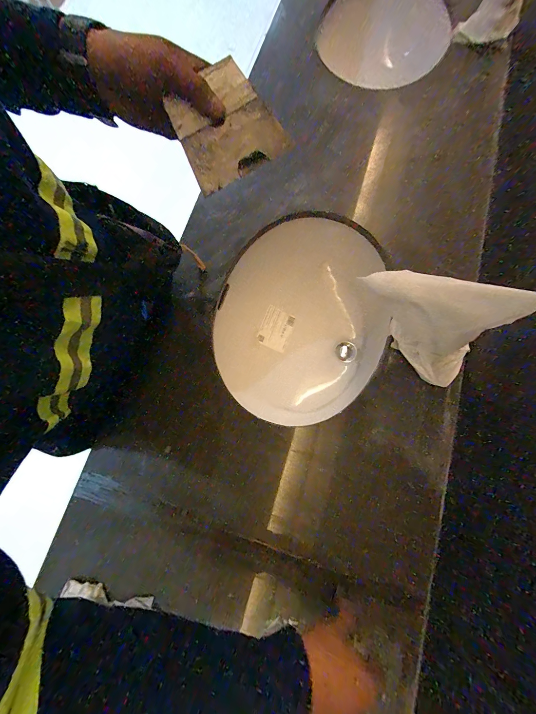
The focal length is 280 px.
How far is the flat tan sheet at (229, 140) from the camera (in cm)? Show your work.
Opposite edges: (202, 70), (258, 166)
Real span ≈ 11.3 cm
Span in the image = √((258 − 202)² + (166 − 70)²) = 111 px
Depth = focal length × real span / span in the image = 280 × 11.3 / 111 = 28.5 cm
